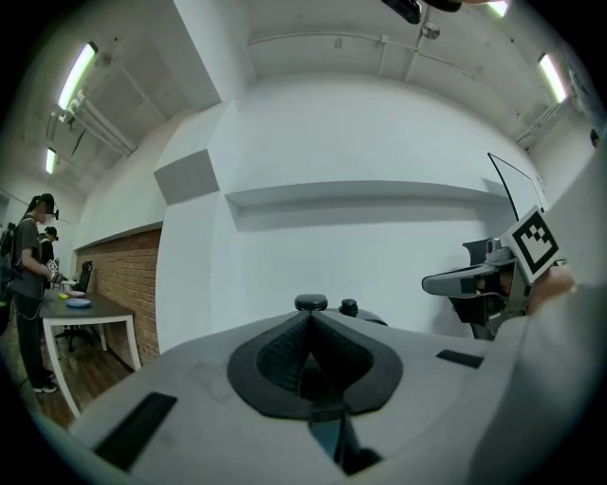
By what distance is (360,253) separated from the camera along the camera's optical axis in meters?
0.668

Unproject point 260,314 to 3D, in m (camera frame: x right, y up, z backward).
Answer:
(-0.219, -0.351, -0.626)

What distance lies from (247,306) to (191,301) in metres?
0.259

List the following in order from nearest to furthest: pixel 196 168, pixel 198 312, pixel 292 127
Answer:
1. pixel 198 312
2. pixel 196 168
3. pixel 292 127

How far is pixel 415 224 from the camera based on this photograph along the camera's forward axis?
26.93 inches

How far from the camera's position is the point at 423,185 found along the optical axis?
58.7 cm

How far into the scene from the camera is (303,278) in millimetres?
657

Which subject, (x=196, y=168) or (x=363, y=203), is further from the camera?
(x=363, y=203)

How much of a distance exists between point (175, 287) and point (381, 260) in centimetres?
96.8

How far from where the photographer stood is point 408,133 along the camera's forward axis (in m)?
0.658

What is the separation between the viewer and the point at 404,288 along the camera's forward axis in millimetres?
610

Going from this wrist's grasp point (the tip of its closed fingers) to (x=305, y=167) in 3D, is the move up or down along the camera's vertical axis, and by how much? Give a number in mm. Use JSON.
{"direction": "up", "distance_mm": 392}

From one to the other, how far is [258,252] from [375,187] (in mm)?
659

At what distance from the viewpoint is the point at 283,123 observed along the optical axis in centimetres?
71.5

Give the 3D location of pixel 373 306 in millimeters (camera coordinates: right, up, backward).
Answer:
(314, -308, -602)

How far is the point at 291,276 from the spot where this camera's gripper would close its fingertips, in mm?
569

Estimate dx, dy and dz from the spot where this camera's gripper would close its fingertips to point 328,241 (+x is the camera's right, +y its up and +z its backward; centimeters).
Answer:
(10.2, 5.3, -58.2)

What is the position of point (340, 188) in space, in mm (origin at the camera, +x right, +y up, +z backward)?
(161, 247, -646)

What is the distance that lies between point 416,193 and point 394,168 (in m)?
0.232

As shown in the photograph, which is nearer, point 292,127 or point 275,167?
point 275,167

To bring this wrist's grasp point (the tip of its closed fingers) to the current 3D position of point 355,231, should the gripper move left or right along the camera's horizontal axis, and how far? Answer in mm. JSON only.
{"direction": "right", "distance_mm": 238}

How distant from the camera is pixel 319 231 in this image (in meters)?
0.706

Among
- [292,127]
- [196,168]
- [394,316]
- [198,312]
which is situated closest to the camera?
[198,312]

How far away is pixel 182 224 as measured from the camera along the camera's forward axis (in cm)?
56.8

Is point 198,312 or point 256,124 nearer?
point 198,312

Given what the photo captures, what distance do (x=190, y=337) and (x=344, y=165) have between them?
3.333 ft

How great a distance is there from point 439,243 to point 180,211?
1.414 meters
